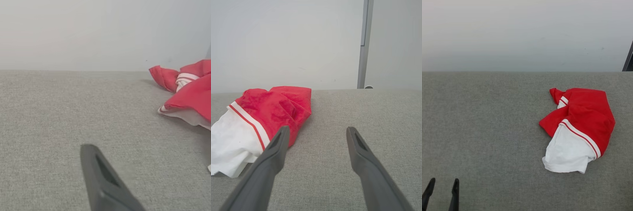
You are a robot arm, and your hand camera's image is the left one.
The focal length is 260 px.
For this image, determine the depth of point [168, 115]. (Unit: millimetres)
372mm

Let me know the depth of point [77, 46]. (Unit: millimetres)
697mm

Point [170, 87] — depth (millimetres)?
441mm

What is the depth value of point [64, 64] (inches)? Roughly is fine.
28in

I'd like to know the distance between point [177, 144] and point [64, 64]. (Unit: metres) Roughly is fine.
0.45m

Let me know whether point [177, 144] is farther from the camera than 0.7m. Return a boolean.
false

